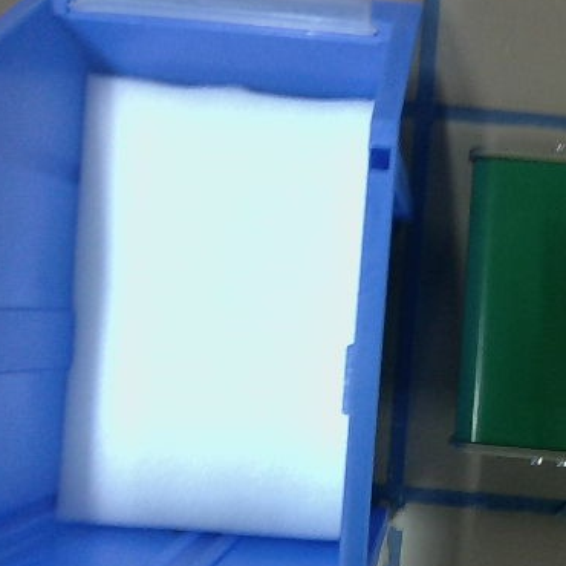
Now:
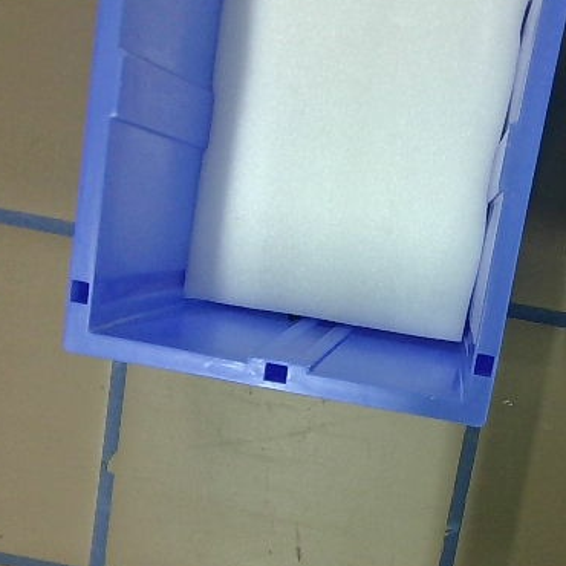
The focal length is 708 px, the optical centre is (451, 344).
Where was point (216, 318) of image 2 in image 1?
[89, 545]
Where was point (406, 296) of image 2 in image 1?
[292, 498]
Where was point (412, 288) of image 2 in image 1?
[297, 489]
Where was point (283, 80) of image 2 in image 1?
[146, 291]
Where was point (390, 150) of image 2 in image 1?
[262, 350]
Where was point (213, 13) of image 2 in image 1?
[67, 234]
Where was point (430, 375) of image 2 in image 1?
out of view
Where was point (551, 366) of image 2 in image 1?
[461, 550]
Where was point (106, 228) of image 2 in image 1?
out of view
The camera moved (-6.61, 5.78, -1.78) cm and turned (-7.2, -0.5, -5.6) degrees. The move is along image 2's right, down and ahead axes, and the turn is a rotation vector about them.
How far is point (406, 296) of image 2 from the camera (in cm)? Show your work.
In image 1: (292, 498)
Lens distortion: small
Without the rotation = (292, 498) rotated by (7.2, 0.5, 5.6) degrees = (292, 391)
Disparity in x = 292 - 406 = -114 px
Pixels from centre = 292 - 451 = -159 px
Depth = (focal length * move right - pixels from centre * move ahead) / disparity = (708 * (-6.61) - (-159) * (-1.78)) / (-114) = (-4679.88 - 283.02) / (-114) = -4962.9 / (-114) = 43.5 cm
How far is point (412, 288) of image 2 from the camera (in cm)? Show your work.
In image 1: (297, 489)
Lens distortion: small
Without the rotation = (297, 489) rotated by (7.2, 0.5, 5.6) degrees = (297, 383)
Disparity in x = 297 - 412 = -115 px
Pixels from centre = 297 - 451 = -154 px
Depth = (focal length * move right - pixels from centre * move ahead) / disparity = (708 * (-6.61) - (-154) * (-1.78)) / (-115) = (-4679.88 - 274.12) / (-115) = -4954 / (-115) = 43.1 cm
